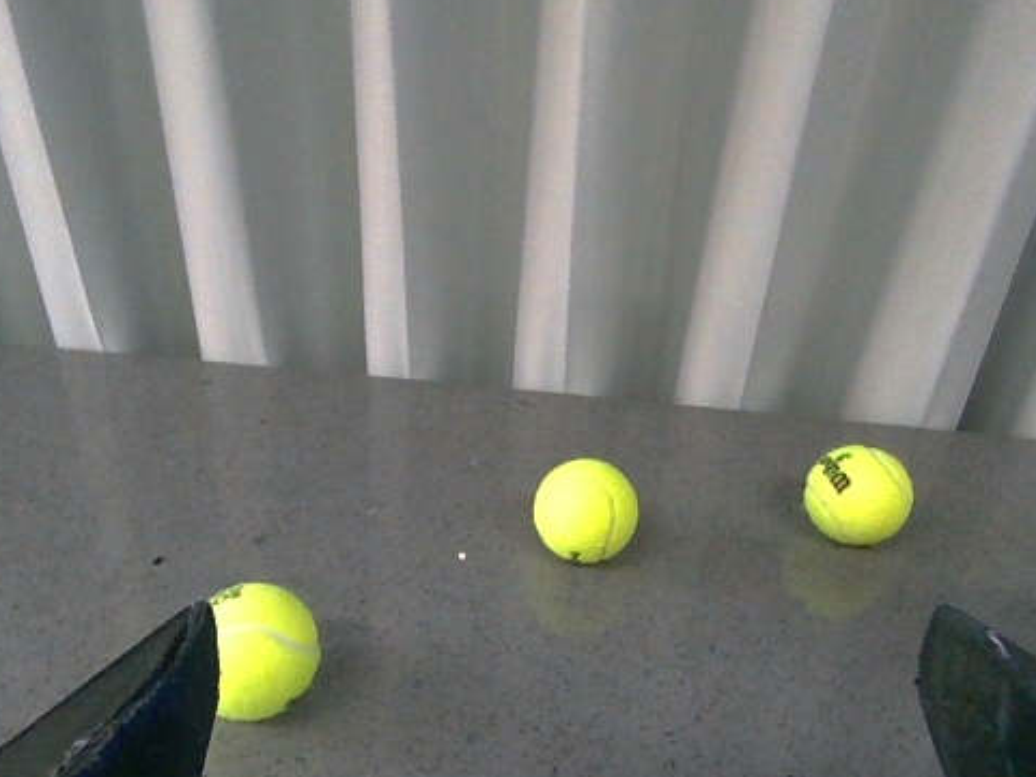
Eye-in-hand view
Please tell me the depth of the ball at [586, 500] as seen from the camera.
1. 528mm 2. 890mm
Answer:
1. 528mm
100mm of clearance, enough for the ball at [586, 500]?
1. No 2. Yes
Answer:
2. Yes
